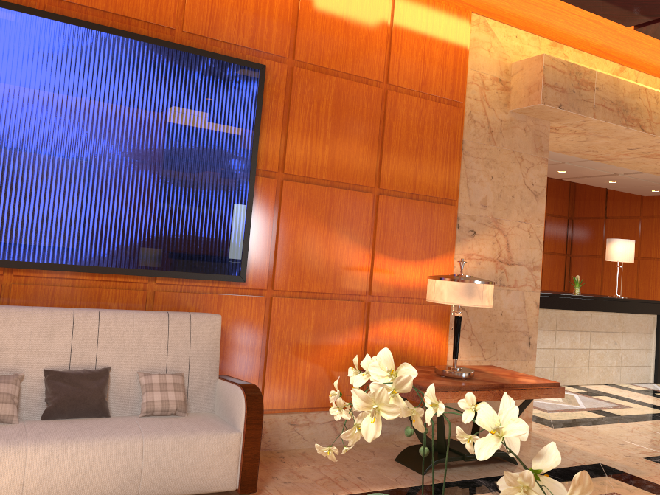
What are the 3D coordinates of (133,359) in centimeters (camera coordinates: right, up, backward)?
(-109, -62, -369)

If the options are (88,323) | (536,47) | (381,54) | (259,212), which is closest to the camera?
(88,323)

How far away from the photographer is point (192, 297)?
13.7 ft

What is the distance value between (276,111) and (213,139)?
20.5 inches

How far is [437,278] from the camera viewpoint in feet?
14.4

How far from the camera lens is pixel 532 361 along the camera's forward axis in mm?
5775

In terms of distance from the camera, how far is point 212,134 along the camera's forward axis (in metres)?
4.15

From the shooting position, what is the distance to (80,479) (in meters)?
3.15

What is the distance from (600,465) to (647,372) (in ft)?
16.2

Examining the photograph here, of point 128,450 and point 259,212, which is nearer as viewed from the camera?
point 128,450

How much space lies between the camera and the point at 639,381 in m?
9.09

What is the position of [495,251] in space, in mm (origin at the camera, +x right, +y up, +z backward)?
(1398, -30, -5533)

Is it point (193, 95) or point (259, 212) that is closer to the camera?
point (193, 95)

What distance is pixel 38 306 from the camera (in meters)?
3.73

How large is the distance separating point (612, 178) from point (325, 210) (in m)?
6.95

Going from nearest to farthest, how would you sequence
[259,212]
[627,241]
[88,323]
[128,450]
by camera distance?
[128,450] → [88,323] → [259,212] → [627,241]

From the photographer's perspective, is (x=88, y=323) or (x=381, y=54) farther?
(x=381, y=54)

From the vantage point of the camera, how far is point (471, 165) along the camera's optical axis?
538 cm

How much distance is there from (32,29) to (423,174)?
2890mm

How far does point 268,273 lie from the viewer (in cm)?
446

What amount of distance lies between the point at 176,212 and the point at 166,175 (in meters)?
0.24

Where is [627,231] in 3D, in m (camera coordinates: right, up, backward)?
(5.88, 0.32, -12.87)

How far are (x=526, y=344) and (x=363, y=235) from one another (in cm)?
196
